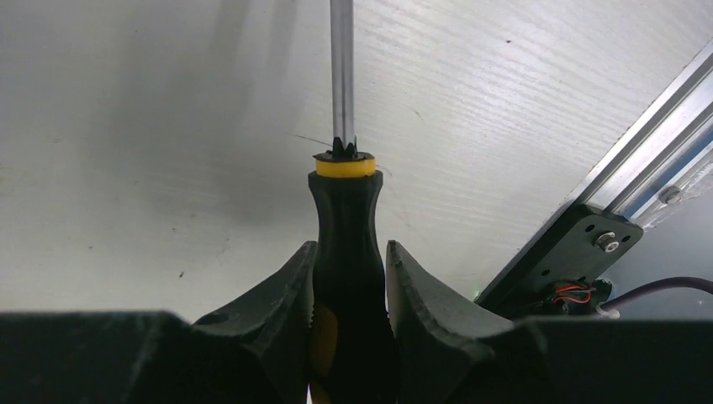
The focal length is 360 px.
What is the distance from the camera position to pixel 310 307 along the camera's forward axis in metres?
0.122

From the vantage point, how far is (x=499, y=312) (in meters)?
0.256

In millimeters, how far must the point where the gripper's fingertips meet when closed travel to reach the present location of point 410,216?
47

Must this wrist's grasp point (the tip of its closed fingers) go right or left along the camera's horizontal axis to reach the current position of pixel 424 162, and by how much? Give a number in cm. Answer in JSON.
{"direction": "right", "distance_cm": 3.2}

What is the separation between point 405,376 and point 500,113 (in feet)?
0.381

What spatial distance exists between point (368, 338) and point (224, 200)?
0.085 m

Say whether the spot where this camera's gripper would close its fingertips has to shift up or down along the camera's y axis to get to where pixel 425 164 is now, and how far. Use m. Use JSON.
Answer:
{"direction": "up", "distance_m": 0.036}

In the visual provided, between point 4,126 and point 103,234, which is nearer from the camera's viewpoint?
point 4,126

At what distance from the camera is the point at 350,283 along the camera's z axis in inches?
4.47

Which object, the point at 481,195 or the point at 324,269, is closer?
the point at 324,269

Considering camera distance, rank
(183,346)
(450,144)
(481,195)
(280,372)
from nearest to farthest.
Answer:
(183,346)
(280,372)
(450,144)
(481,195)

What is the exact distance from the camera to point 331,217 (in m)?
0.112

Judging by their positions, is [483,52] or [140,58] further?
[483,52]

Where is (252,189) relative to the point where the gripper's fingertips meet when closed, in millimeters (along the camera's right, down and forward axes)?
(-43, -24, 3)

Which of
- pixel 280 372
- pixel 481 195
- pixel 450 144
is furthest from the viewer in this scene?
pixel 481 195

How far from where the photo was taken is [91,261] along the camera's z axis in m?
0.155

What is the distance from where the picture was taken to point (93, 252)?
0.502ft

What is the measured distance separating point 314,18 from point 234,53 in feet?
0.094

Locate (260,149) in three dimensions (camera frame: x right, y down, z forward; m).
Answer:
(-0.038, -0.022, 0.143)

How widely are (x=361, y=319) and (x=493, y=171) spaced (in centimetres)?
10.8

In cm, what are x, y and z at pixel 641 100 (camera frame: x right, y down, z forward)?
(13.7, -5.1, 17.4)

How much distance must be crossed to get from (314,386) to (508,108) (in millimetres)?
135

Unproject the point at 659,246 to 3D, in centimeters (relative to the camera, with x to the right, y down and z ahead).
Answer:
(22.1, 3.0, 26.3)

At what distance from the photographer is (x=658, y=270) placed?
0.942ft

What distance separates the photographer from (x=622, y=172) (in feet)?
0.682

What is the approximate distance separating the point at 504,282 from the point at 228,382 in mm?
225

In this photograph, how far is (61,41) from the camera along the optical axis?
0.107 m
